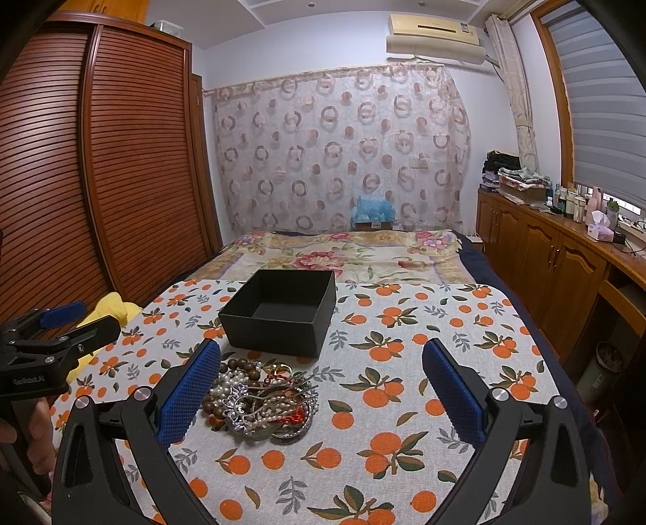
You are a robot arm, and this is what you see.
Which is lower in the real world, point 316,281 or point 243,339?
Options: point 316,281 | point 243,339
point 243,339
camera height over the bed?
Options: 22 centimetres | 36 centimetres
22 centimetres
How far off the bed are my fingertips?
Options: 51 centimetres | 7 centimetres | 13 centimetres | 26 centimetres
13 centimetres
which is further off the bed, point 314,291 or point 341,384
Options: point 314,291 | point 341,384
point 314,291
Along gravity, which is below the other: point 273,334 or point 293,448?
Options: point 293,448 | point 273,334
point 293,448
